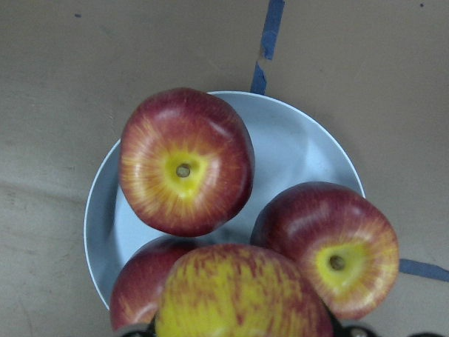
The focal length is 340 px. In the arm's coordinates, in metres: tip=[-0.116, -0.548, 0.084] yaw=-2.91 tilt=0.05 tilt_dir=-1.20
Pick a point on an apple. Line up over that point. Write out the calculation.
Apple: at (186, 166)
Spot straight below the gripper: (232, 257)
Error right in the image ≈ -0.024 m
Error up in the image ≈ 0.065 m
Image right, in the arm's axes = (cos(yaw), sin(yaw)) = (cos(-2.91), sin(-2.91)) = (-0.973, -0.230)
Image up, in the arm's axes = (-sin(yaw), cos(yaw)) = (0.230, -0.973)
Move = error right × image right + error up × image up = -0.024 × (-0.973, -0.230) + 0.065 × (0.230, -0.973) = (0.038, -0.058) m
New position = tip + move = (-0.116, -0.548) + (0.038, -0.058) = (-0.078, -0.606) m
Distance to move = √(0.038² + (-0.058)²) = 0.069 m
Lined up before the move (within 0.02 m)? 0.069 ≥ 0.02, so no
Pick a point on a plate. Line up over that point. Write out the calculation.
Plate: at (296, 152)
Spot straight below the gripper: (232, 257)
Error right in the image ≈ 0.044 m
Error up in the image ≈ 0.073 m
Image right, in the arm's axes = (cos(yaw), sin(yaw)) = (cos(-2.91), sin(-2.91)) = (-0.973, -0.230)
Image up, in the arm's axes = (-sin(yaw), cos(yaw)) = (0.230, -0.973)
Move = error right × image right + error up × image up = 0.044 × (-0.973, -0.230) + 0.073 × (0.230, -0.973) = (-0.026, -0.081) m
New position = tip + move = (-0.116, -0.548) + (-0.026, -0.081) = (-0.142, -0.629) m
Distance to move = √((-0.026)² + (-0.081)²) = 0.085 m
Lined up before the move (within 0.02 m)? 0.085 ≥ 0.02, so no
